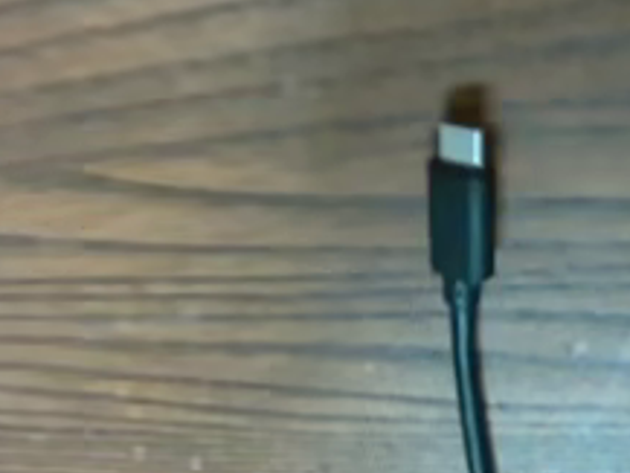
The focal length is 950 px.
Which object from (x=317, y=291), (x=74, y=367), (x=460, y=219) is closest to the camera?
(x=460, y=219)

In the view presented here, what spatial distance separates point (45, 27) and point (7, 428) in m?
0.092

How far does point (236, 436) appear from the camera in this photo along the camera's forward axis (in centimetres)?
19.8

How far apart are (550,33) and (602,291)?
0.046m

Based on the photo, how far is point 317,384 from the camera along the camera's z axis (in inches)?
7.33

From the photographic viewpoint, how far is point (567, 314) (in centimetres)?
16.3

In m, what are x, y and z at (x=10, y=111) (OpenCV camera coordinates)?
(-0.055, -0.023, 0.183)

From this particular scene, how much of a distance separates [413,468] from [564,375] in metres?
0.038

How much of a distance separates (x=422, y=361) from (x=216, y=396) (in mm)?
45

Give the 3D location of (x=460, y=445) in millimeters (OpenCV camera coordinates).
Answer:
(29, 41, 182)

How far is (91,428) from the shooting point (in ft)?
0.687

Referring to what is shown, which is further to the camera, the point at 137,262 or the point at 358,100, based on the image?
the point at 137,262

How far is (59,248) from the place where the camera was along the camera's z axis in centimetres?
19.2

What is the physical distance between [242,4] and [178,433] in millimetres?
92

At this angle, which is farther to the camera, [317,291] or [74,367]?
[74,367]

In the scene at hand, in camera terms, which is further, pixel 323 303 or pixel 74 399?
pixel 74 399

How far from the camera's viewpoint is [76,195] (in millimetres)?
186

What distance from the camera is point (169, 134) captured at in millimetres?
174

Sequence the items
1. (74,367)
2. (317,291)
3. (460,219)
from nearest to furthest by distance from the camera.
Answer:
(460,219)
(317,291)
(74,367)

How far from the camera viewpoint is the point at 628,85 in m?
0.144

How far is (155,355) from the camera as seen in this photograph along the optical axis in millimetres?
196

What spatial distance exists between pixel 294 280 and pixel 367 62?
0.045 metres

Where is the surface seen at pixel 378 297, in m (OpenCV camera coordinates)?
(0.012, 0.011, 0.174)
